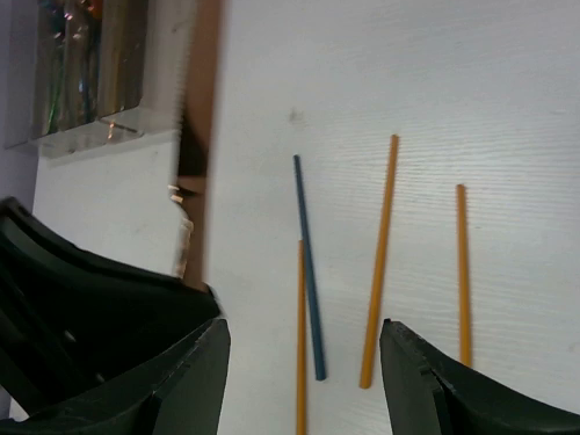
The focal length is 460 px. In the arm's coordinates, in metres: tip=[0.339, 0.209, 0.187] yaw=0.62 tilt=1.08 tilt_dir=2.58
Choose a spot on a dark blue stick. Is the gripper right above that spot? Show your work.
Dark blue stick: pixel (320, 369)
Where the gripper would land: (468, 321)
Error right in the image ≈ -0.114 m
Error up in the image ≈ -0.038 m
Image right, in the arm's axes = (cos(yaw), sin(yaw)) = (cos(0.62), sin(0.62)) = (0.814, 0.581)
Image up, in the arm's axes = (-sin(yaw), cos(yaw)) = (-0.581, 0.814)
Move = error right × image right + error up × image up = -0.114 × (0.814, 0.581) + (-0.038) × (-0.581, 0.814) = (-0.071, -0.097) m
Goal = tip + move = (0.339, 0.209) + (-0.071, -0.097) = (0.268, 0.112) m
Distance to move = √((-0.071)² + (-0.097)²) = 0.120 m
Lined up (within 0.02 m)? 0.120 ≥ 0.02, so no
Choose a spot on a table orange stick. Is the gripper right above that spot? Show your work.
Table orange stick: pixel (369, 348)
Where the gripper would land: (468, 321)
Error right in the image ≈ -0.072 m
Error up in the image ≈ -0.020 m
Image right, in the arm's axes = (cos(yaw), sin(yaw)) = (cos(0.62), sin(0.62)) = (0.814, 0.581)
Image up, in the arm's axes = (-sin(yaw), cos(yaw)) = (-0.581, 0.814)
Move = error right × image right + error up × image up = -0.072 × (0.814, 0.581) + (-0.020) × (-0.581, 0.814) = (-0.047, -0.058) m
Goal = tip + move = (0.339, 0.209) + (-0.047, -0.058) = (0.292, 0.151) m
Distance to move = √((-0.047)² + (-0.058)²) = 0.075 m
Lined up (within 0.02 m)? 0.075 ≥ 0.02, so no
